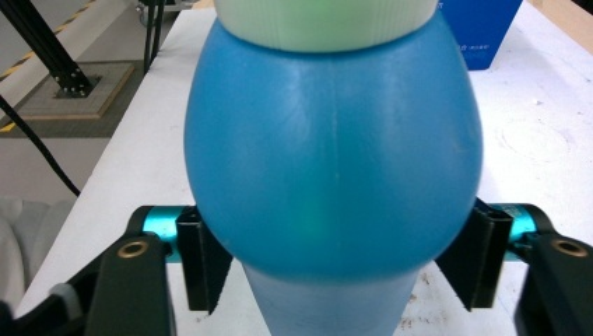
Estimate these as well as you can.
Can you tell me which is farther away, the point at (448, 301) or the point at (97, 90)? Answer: The point at (97, 90)
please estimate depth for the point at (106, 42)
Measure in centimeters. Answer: 183.9 cm
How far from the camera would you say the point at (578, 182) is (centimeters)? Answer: 22.5 cm
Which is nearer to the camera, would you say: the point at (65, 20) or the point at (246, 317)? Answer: The point at (246, 317)
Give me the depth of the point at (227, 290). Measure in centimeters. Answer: 19.3 cm
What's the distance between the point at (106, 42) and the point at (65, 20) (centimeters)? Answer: 23.0 cm
